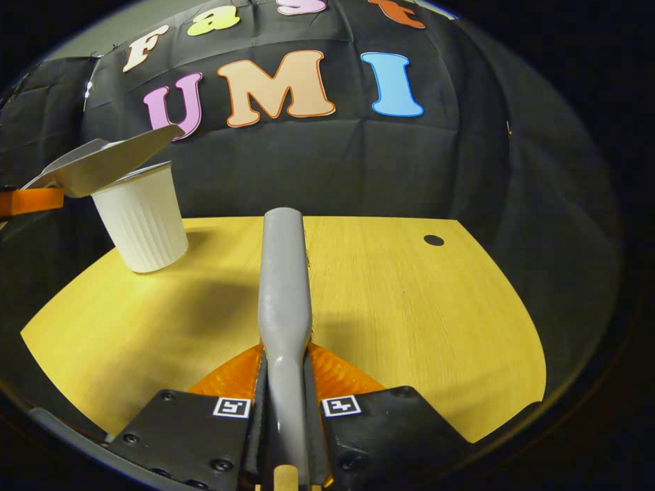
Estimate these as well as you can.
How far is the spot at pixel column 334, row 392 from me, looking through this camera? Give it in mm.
72 mm

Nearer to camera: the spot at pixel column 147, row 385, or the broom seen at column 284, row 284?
The broom seen at column 284, row 284

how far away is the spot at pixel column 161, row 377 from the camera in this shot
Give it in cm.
18.3 cm

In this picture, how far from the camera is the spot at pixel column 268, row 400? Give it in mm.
73 mm

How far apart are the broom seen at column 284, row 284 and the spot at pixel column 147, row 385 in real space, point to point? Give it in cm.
27.6 cm

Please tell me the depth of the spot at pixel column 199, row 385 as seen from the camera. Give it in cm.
6.4 cm

